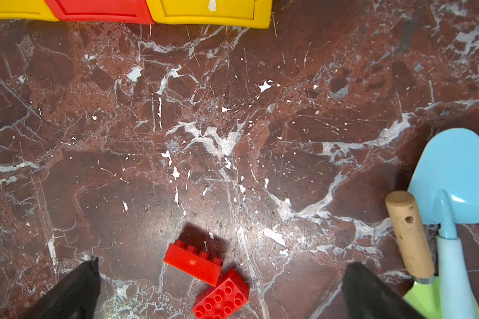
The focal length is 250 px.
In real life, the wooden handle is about 8 centimeters long.
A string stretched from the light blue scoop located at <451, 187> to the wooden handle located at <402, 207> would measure 6 centimeters.
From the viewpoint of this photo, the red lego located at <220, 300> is 28 centimeters away.
